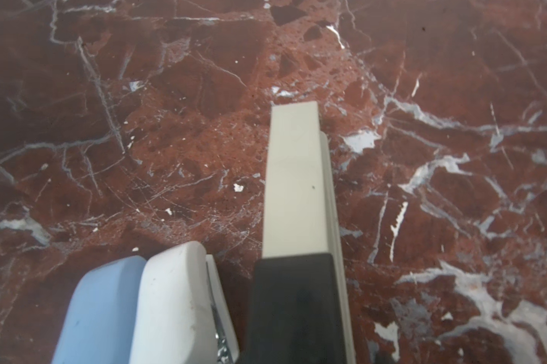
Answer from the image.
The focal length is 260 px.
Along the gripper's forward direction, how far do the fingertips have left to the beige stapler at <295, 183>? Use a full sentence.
Along the gripper's pointing direction, the beige stapler at <295, 183> lies ahead of the fingertips by 3.0 centimetres.
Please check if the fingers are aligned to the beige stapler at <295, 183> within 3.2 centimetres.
No.
